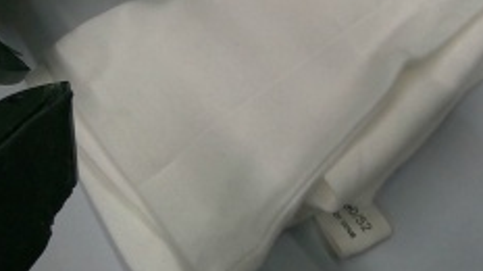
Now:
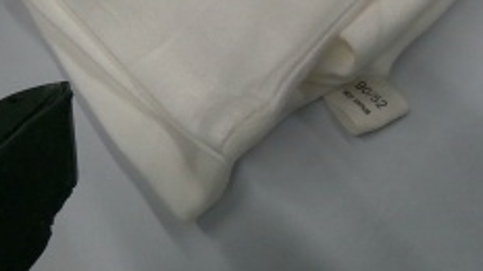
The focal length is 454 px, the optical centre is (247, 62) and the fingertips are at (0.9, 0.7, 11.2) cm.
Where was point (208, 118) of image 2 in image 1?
[206, 253]
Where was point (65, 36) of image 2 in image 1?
[82, 149]
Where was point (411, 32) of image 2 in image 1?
[391, 166]
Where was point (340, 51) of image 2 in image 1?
[324, 190]
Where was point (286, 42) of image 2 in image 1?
[278, 175]
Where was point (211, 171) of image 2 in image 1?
out of view
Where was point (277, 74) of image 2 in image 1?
[268, 212]
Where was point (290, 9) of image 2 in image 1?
[284, 137]
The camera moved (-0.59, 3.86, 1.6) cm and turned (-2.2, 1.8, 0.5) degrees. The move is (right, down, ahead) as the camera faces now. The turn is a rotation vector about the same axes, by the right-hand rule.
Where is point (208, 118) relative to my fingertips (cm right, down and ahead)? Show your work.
Match in image 1: (206, 253)
Lens distortion: small
Corrected for the turn = (206, 253) rotated by (2.2, -1.8, -0.5) degrees = (194, 234)
Parallax in y = 234 - 118 = 116 px
Pixels from centre = 234 - 62 = 172 px
Depth = (focal length · move down - pixels from centre · move ahead) / parallax = (454 · 3.86 - 172 · 1.6) / 116 = (1752.44 - 275.2) / 116 = 1477.24 / 116 = 12.7 cm
Right of the camera = (x - centre x) · depth / focal length = (208 - 247) · 12.7 / 454 = -1.1 cm
Down from the camera = (y - centre y) · depth / focal length = (118 - 62) · 12.7 / 454 = 1.6 cm
Offset = (right, down, depth) - fingertips = (-1.1, 1.6, 12.7) - (0.9, 0.7, 11.2) = (-2.0, 0.9, 1.5) cm
Would closing now pinch that exact spot? maybe
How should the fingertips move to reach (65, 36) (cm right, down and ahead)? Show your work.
Match in image 1: (82, 149)
Lens distortion: small
Corrected for the turn = (82, 149) rotated by (2.2, -1.8, -0.5) degrees = (68, 133)
Parallax in y = 133 - 36 = 97 px
Pixels from centre = 133 - 62 = 71 px
Depth = (focal length · move down - pixels from centre · move ahead) / parallax = (454 · 3.86 - 71 · 1.6) / 97 = (1752.44 - 113.6) / 97 = 1638.84 / 97 = 16.9 cm
Right of the camera = (x - centre x) · depth / focal length = (65 - 247) · 16.9 / 454 = -6.8 cm
Down from the camera = (y - centre y) · depth / focal length = (36 - 62) · 16.9 / 454 = -1.0 cm
Offset = (right, down, depth) - fingertips = (-6.8, -1.0, 16.9) - (0.9, 0.7, 11.2) = (-7.7, -1.7, 5.7) cm
Would closing now pinch that exact spot? no
